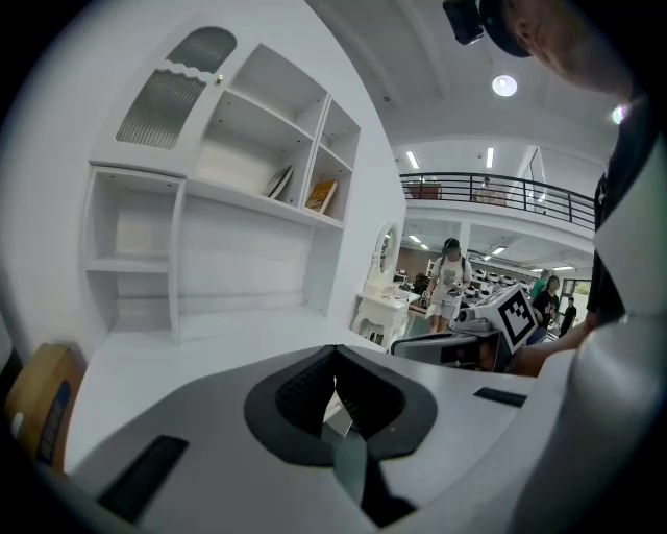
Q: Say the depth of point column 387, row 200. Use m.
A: It's 1.69 meters away.
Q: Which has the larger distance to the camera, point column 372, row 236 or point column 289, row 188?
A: Point column 372, row 236 lies farther out.
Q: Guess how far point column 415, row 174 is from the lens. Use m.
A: Point column 415, row 174 sits about 3.84 meters away.
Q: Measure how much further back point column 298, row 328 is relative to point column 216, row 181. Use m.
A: Around 0.34 meters deeper.
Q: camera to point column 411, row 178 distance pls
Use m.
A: Somewhere near 4.03 meters.
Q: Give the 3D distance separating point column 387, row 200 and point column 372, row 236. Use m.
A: Just about 0.51 meters.
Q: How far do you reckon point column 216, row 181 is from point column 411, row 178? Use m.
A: Just about 5.13 meters.
